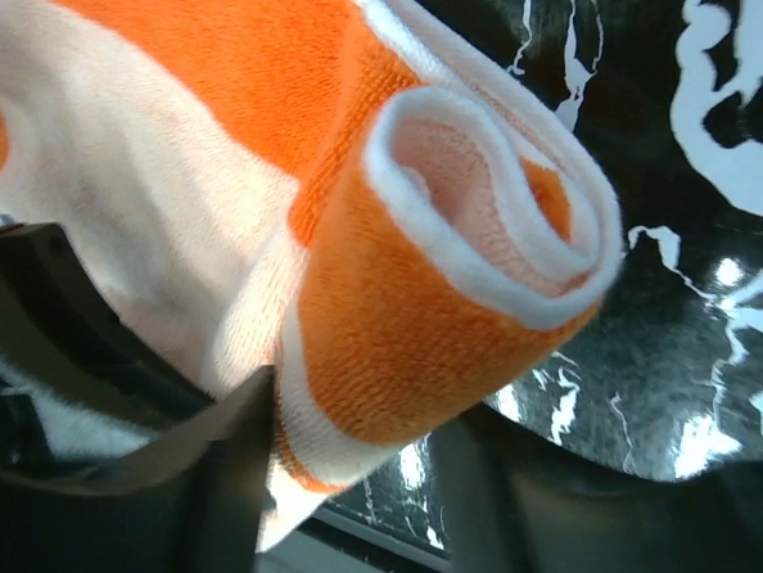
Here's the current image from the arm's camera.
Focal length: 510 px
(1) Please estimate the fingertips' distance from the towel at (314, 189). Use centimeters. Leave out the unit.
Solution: 5.7
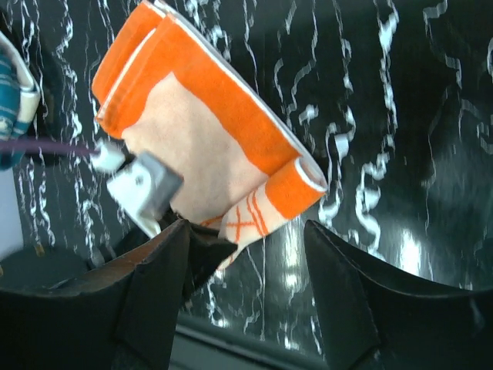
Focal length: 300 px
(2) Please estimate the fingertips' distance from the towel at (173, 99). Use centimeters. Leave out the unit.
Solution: 27.7
